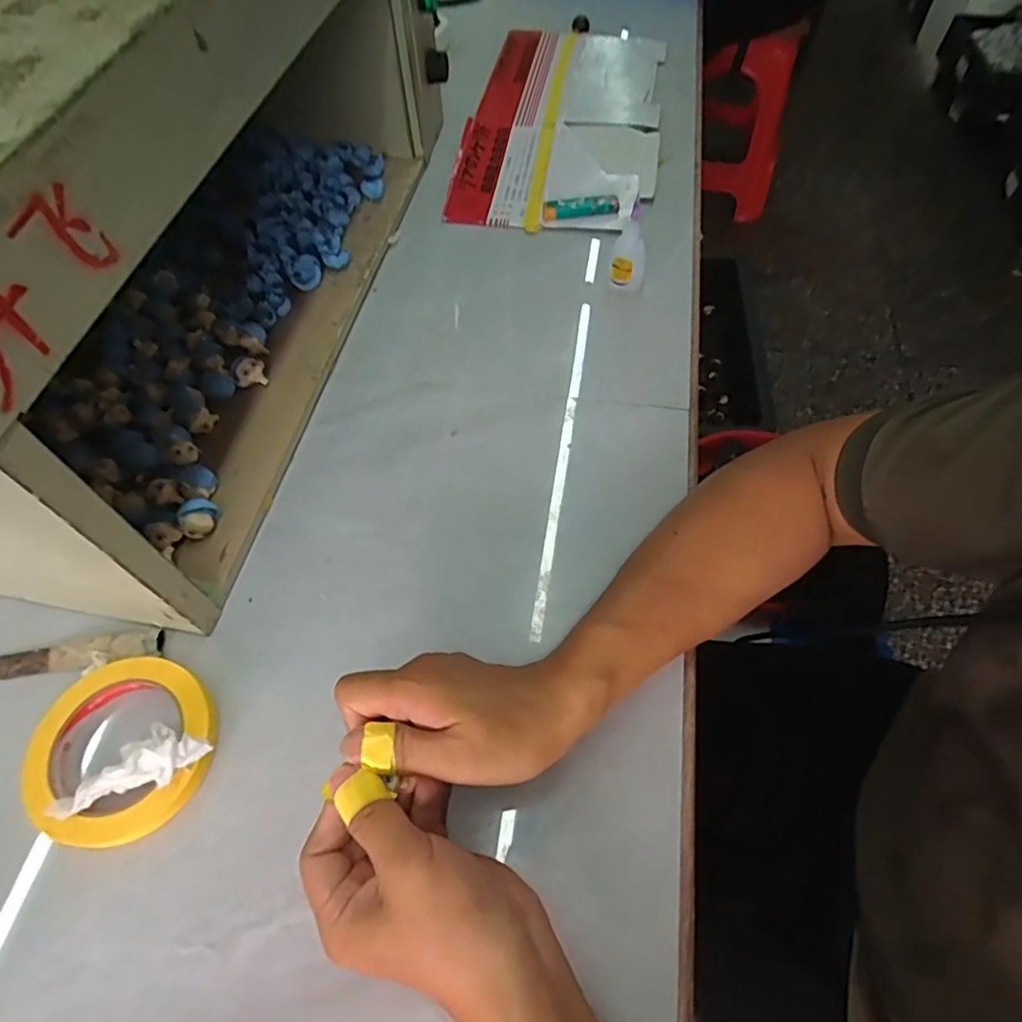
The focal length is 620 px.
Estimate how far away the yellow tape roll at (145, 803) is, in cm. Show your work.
Edge pixels: (25, 752), (213, 751)
Physical span ≈ 11.9 cm
Apparent span = sqrt((213 - 25)^2 + (752 - 751)^2) = 188 px
Distance = focal length * physical span / apparent span = 620 * 11.9 / 188 = 39.2 cm
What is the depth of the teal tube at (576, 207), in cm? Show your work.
Edge pixels: (542, 212), (619, 203)
Physical span ≈ 8.2 cm
Apparent span = sqrt((619 - 542)^2 + (212 - 203)^2) = 78 px
Distance = focal length * physical span / apparent span = 620 * 8.2 / 78 = 65.2 cm
